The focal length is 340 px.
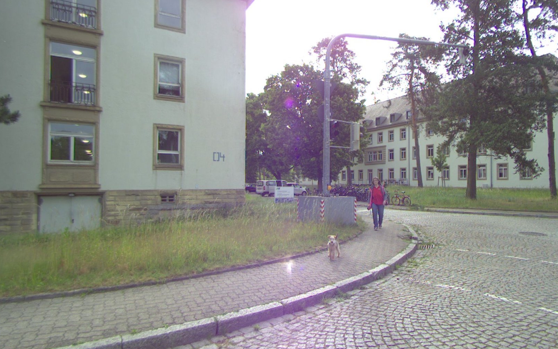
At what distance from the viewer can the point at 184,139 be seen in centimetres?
1828

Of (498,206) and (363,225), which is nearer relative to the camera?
(363,225)

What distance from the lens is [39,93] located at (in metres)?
15.5

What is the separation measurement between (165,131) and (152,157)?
3.73 metres

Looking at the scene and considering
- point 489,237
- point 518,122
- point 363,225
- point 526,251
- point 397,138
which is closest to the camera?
point 526,251

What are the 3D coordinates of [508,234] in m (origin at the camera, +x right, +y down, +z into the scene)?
(6.80, 1.71, 9.76)

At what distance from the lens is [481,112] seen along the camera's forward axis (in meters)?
22.4

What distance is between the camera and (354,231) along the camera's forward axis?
964cm

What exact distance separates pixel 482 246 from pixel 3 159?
18081mm

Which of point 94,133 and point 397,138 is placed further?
point 397,138

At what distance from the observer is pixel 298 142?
30945 mm

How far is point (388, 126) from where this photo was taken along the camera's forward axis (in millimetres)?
63508

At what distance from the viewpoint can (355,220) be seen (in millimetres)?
11011

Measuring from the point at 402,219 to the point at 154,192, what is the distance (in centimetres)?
1207

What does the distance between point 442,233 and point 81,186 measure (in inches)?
605

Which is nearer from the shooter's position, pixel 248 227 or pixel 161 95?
pixel 248 227

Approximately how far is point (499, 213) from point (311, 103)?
62.5ft

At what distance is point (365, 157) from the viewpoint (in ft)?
227

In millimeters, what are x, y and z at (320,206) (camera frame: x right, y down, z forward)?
(1275, 928, 10348)

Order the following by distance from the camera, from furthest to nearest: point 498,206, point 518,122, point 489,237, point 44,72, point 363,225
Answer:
point 518,122 > point 498,206 > point 44,72 > point 363,225 > point 489,237

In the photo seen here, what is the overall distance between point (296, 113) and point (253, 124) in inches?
756

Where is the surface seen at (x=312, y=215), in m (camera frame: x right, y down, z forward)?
(1.00, 1.17, 10.11)

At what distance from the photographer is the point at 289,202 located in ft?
61.5
